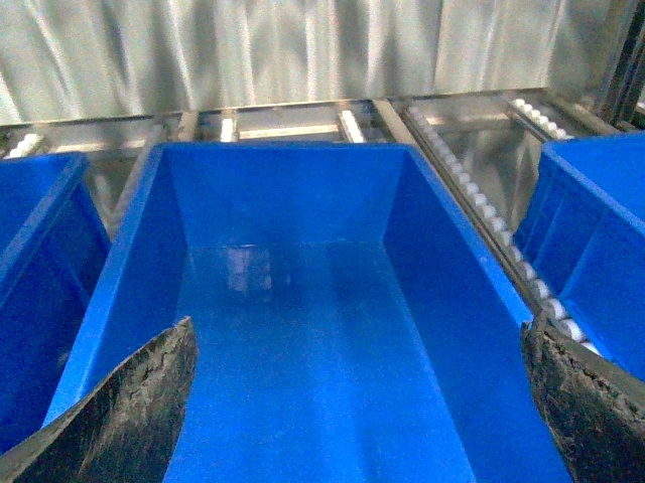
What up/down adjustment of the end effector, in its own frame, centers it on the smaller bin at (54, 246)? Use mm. Down: 129 millimetres.
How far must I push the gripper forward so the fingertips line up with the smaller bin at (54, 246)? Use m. 0.267 metres.
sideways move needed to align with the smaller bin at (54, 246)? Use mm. Left: 276 millimetres.
